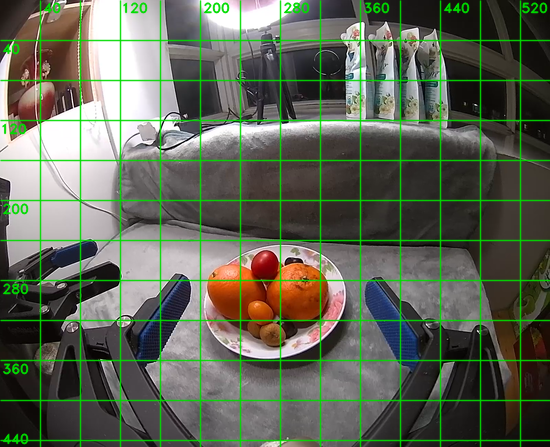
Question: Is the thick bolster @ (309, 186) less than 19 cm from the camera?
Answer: No

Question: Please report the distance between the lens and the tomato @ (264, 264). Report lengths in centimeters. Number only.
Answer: 23.5

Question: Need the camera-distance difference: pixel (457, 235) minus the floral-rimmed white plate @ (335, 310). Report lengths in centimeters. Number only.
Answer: 4.4

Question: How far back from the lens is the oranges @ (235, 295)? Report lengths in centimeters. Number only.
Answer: 21.6

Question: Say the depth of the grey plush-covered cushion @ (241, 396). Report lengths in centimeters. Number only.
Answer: 16.0

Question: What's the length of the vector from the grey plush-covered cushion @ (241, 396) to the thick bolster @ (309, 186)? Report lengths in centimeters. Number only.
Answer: 29.9

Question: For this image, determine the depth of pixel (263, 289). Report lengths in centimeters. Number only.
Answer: 23.9

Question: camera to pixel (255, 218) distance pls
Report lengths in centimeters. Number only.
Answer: 38.6

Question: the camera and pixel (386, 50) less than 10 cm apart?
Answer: No

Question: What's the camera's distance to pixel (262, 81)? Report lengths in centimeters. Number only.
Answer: 37.9

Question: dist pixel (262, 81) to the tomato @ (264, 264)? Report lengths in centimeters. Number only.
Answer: 36.8

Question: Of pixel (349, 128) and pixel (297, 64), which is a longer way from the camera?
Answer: pixel (297, 64)

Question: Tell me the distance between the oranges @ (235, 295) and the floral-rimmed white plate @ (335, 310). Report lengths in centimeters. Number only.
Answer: 11.3

